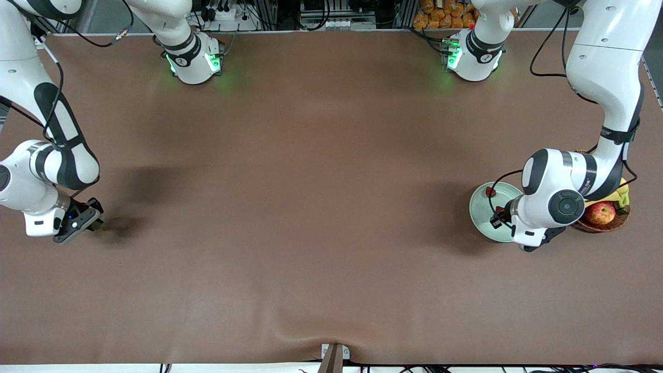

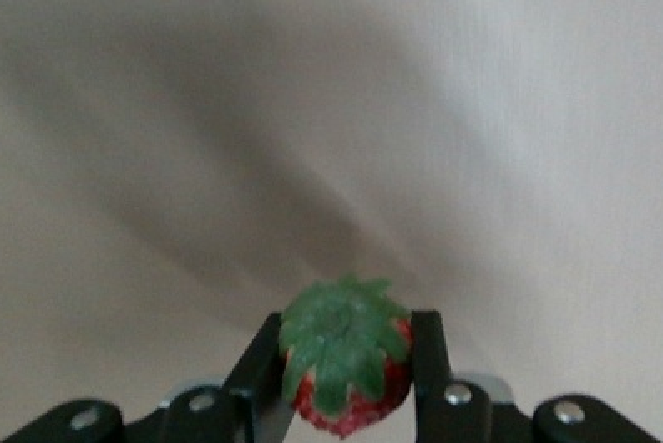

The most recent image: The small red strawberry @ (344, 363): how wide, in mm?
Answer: 25 mm
